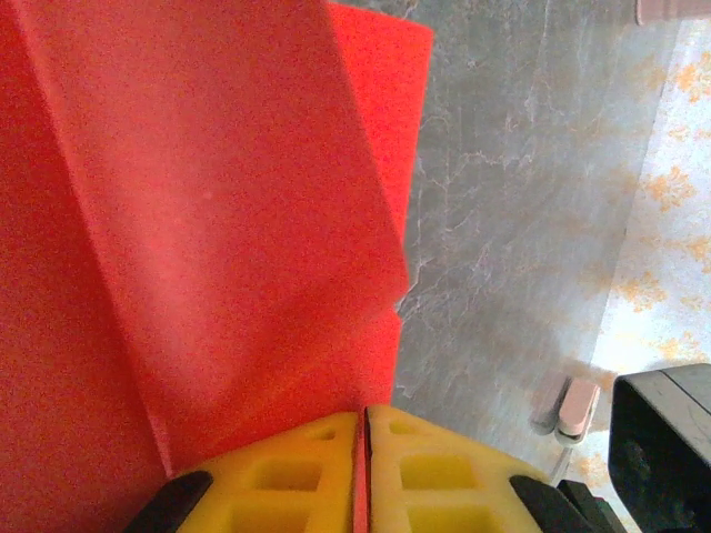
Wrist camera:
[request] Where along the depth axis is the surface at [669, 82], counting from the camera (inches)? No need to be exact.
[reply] 22 in
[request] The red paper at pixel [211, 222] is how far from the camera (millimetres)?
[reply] 62 mm
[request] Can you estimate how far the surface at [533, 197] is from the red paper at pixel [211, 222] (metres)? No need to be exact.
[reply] 0.16 m
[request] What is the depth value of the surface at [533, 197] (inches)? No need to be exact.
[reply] 7 in
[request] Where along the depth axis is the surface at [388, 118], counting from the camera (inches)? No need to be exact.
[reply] 3 in
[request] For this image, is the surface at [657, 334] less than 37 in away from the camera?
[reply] Yep
